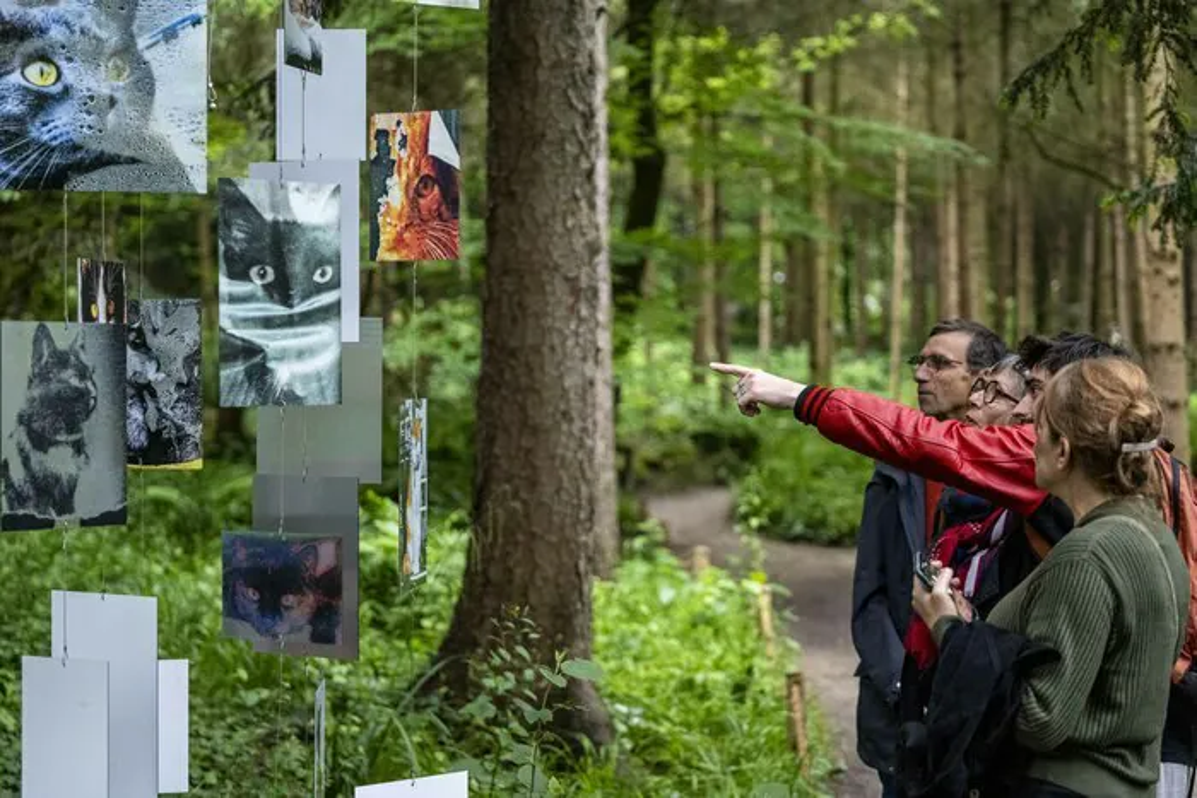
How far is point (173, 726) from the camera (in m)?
3.58
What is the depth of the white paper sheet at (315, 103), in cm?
355.5
